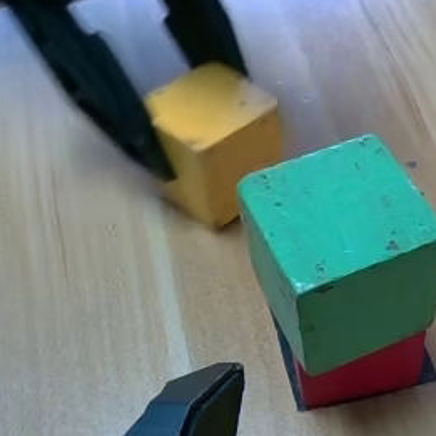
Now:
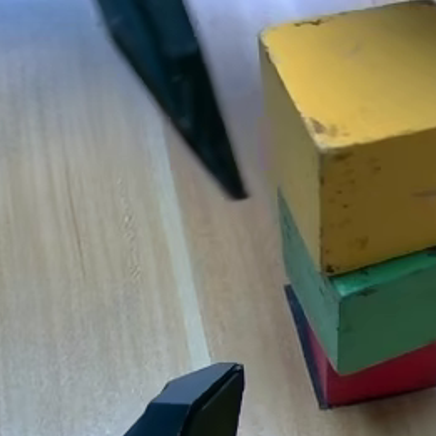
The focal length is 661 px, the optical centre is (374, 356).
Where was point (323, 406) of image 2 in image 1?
[301, 408]
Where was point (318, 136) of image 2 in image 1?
moved
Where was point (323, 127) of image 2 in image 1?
moved
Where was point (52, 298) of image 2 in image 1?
[36, 306]
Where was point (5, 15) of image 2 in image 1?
out of view
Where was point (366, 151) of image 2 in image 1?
moved
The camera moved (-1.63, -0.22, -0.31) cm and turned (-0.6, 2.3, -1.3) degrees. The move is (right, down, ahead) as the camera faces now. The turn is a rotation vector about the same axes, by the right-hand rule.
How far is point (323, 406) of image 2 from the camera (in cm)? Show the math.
Same point in image 1: (301, 408)
Lens distortion: small
With the camera's turn undone = (301, 408) rotated by (0.6, -2.3, 1.3) degrees = (273, 399)
Parallax in x = 273 - 323 = -50 px
Pixels from centre = 273 - 374 = -101 px
Depth = (focal length × move right - pixels from centre × move ahead) / parallax = (661 × (-1.63) - (-101) × (-0.31)) / (-50) = (-1077.43 - 31.31) / (-50) = -1108.74 / (-50) = 22.2 cm
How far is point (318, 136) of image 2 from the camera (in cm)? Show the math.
Same point in image 1: it moved, so can't triangulate
Estimated depth ≈ 11.9 cm
